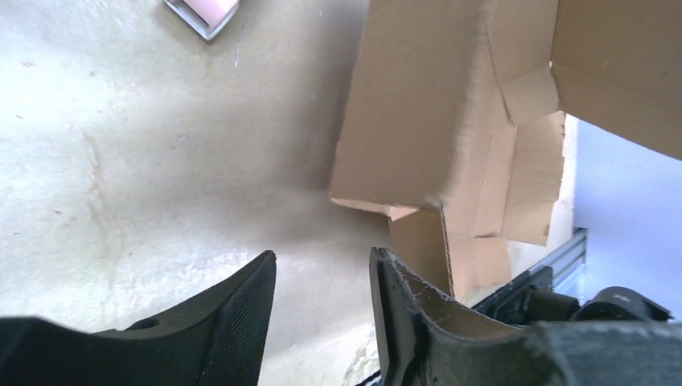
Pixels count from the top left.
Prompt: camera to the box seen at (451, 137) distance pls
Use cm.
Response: 15.9

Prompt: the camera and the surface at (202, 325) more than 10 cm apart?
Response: no

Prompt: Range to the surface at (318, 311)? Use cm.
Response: 26.2

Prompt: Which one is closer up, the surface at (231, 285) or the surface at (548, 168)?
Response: surface at (231, 285)

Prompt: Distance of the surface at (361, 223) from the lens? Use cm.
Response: 28.3

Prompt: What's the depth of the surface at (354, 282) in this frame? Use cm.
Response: 28.4

